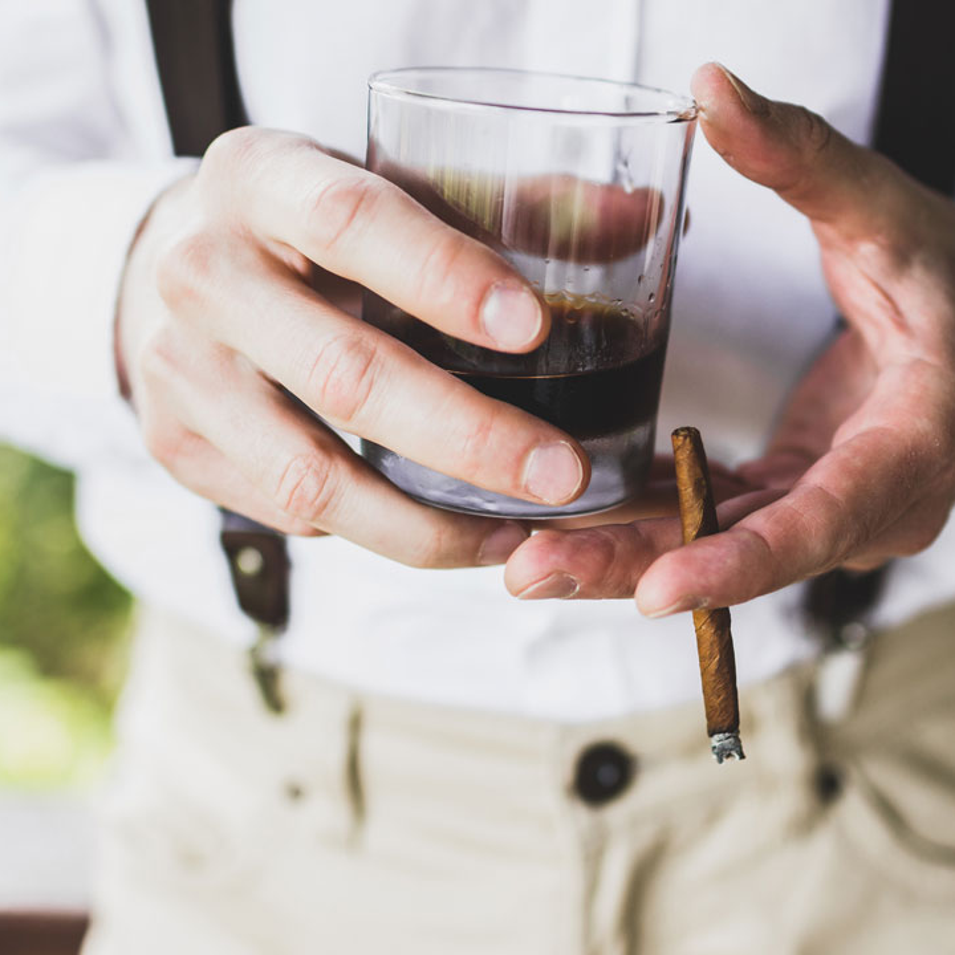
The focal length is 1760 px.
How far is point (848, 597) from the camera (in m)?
0.53
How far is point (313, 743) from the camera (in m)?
0.54
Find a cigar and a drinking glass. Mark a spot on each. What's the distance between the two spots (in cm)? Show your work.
Cigar: pixel (708, 620), depth: about 40.0 cm
Drinking glass: pixel (559, 236), depth: about 40.5 cm
Difference in the image plane: about 9.4 cm
Depth difference = 40.5 - 40.0 = 0.5 cm
Straight-line distance = sqrt(difference in the image plane^2 + depth difference^2) = sqrt(9.4^2 + 0.5^2) = 9.4 cm
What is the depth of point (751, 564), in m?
0.37
